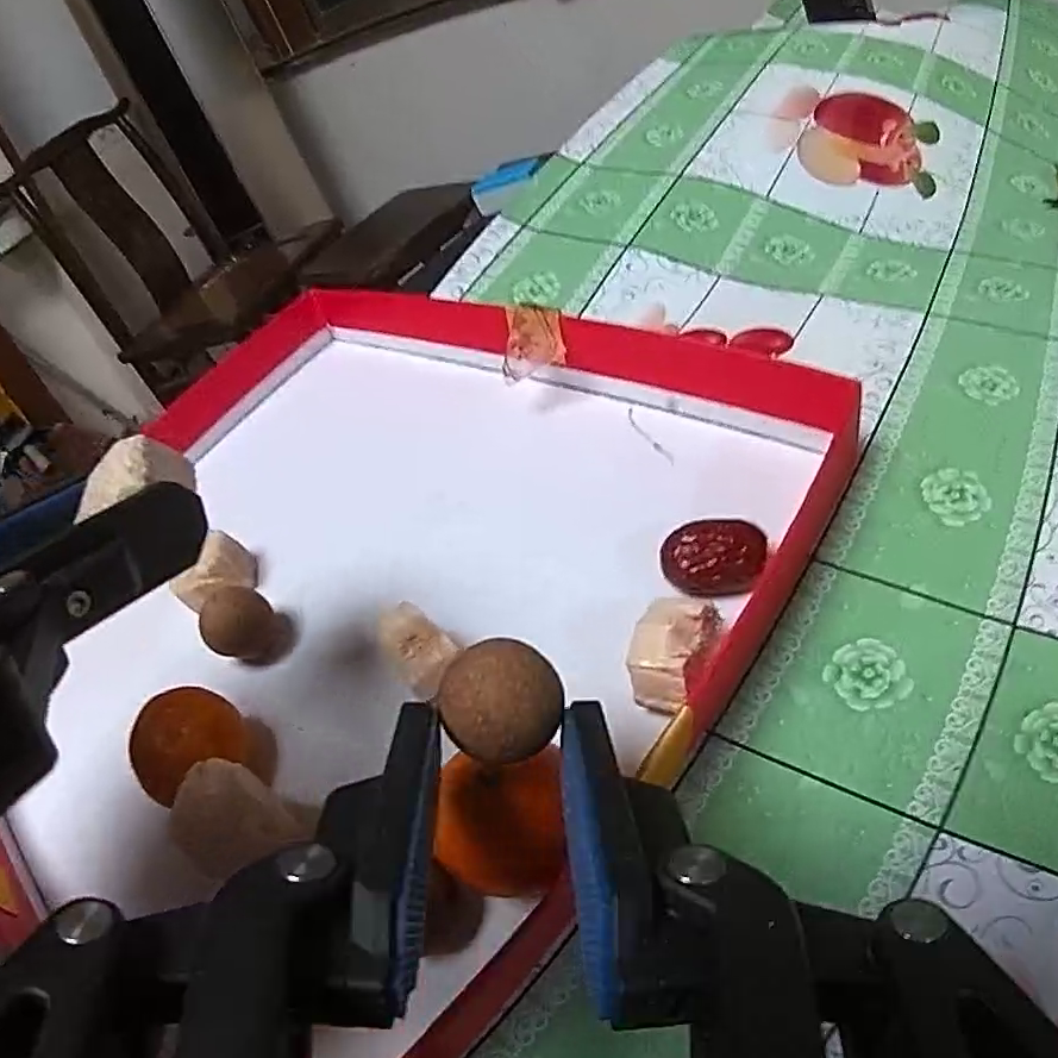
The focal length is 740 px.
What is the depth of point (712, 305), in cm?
28.6
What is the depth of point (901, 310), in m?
0.24
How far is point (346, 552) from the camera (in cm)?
23.8
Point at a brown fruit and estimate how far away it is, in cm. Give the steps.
Position in the image: (499, 695)
Edges: (456, 658), (544, 745)
Size in the image = √((544 − 456)² + (745 − 658)²) = 124 px
Actual size ≈ 2.0 cm
Depth = focal length × actual size / size in the image = 740 × 2.0 / 124 = 11.9 cm
